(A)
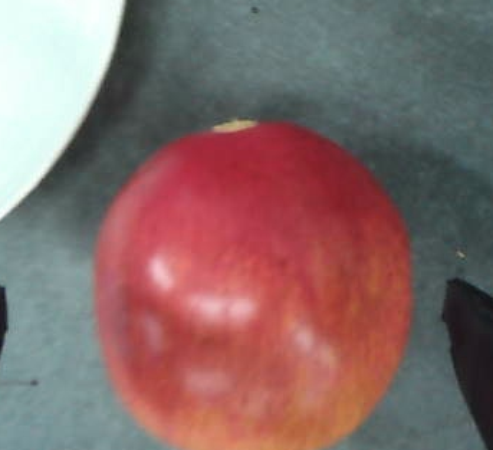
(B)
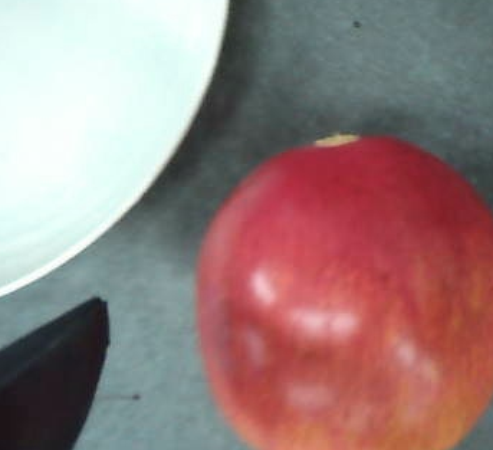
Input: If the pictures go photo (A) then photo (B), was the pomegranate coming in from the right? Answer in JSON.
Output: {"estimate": "no"}
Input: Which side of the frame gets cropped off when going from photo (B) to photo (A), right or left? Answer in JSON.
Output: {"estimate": "left"}
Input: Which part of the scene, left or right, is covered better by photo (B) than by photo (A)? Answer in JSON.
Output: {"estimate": "left"}
